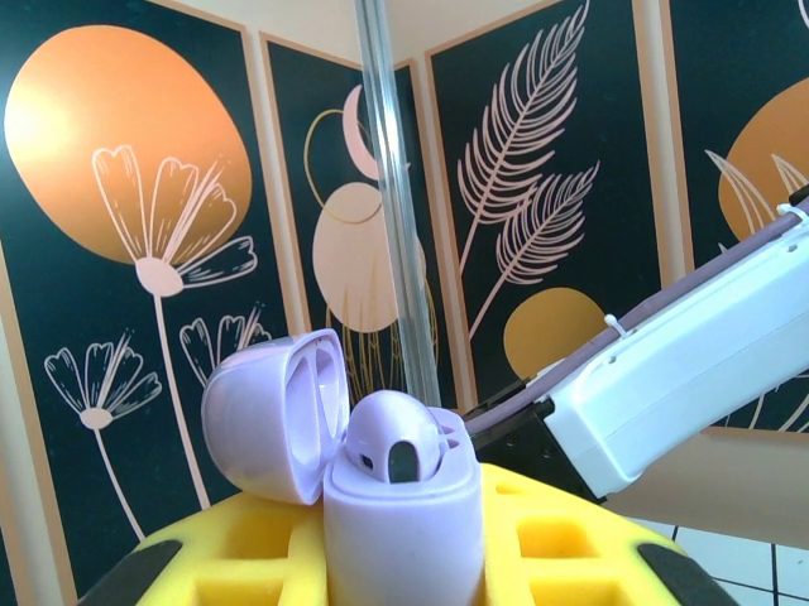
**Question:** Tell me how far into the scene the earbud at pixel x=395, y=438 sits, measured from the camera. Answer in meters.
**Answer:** 0.062

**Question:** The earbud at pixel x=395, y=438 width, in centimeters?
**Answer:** 1.4

